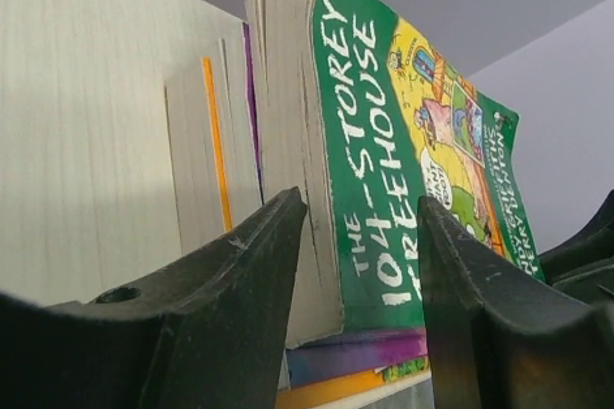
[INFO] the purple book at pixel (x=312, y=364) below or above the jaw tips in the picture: below
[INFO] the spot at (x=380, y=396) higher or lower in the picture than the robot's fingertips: lower
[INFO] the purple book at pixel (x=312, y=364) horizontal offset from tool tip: 1.4 cm left
